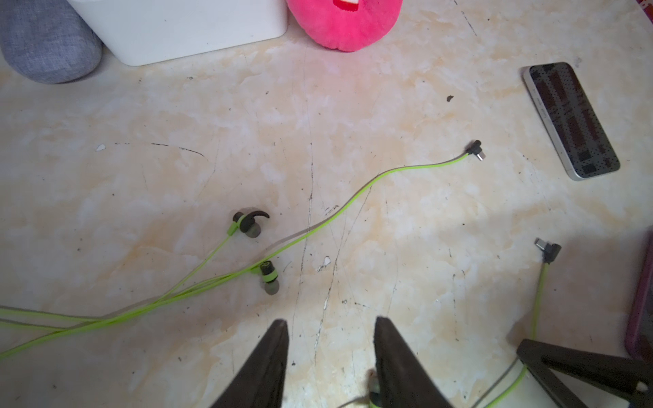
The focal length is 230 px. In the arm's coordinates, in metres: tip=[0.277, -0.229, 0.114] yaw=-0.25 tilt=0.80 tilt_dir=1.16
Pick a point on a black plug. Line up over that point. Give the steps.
Black plug: pixel (474, 149)
Where the gripper would land: (310, 306)
Offset right in the image ≈ 0.178 m
Offset up in the image ≈ 0.148 m
Image right, in the arm's axes = (cos(yaw), sin(yaw)) = (cos(-0.25), sin(-0.25)) = (0.969, -0.247)
Image up, in the arm's axes = (-sin(yaw), cos(yaw)) = (0.247, 0.969)
Move = offset right × image right + offset up × image up = 0.178 × (0.969, -0.247) + 0.148 × (0.247, 0.969) = (0.209, 0.099) m
Goal = tip + move = (0.277, -0.229) + (0.209, 0.099) = (0.486, -0.130) m
Distance to move = √(0.209² + 0.099²) = 0.231 m
Lined up before moving (within 0.02 m)? 0.231 ≥ 0.02, so no
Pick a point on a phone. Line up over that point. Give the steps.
Phone: pixel (586, 152)
Where the gripper would land: (310, 306)
Offset right in the image ≈ 0.326 m
Offset up in the image ≈ 0.154 m
Image right, in the arm's axes = (cos(yaw), sin(yaw)) = (cos(-0.25), sin(-0.25)) = (0.969, -0.247)
Image up, in the arm's axes = (-sin(yaw), cos(yaw)) = (0.247, 0.969)
Move = offset right × image right + offset up × image up = 0.326 × (0.969, -0.247) + 0.154 × (0.247, 0.969) = (0.354, 0.069) m
Goal = tip + move = (0.277, -0.229) + (0.354, 0.069) = (0.631, -0.160) m
Distance to move = √(0.354² + 0.069²) = 0.361 m
Lined up before moving (within 0.02 m)? 0.361 ≥ 0.02, so no
